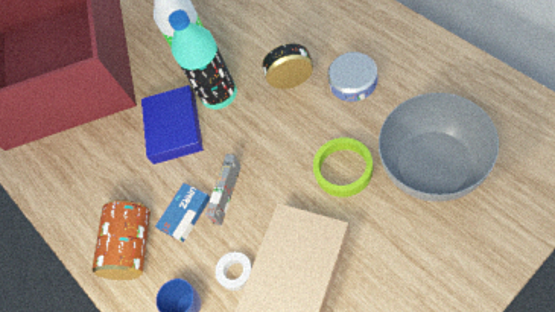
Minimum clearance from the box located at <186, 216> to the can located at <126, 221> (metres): 0.01
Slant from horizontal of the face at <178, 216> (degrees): 0
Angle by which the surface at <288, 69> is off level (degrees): 89
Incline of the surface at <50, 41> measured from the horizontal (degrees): 0
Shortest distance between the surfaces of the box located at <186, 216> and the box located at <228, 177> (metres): 0.02
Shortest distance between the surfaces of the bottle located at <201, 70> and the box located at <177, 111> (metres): 0.01
